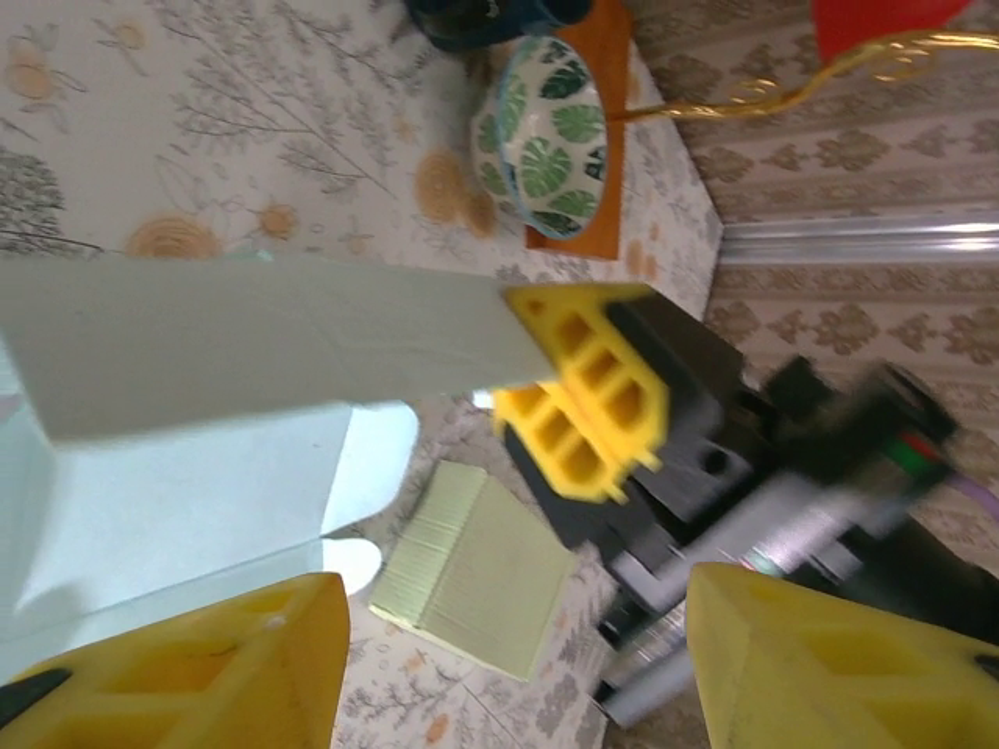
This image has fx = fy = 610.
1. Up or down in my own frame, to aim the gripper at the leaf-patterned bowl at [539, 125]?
Up.
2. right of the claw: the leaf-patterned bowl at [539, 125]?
Yep.
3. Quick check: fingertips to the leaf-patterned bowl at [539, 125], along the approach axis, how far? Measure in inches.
~15.5 in.
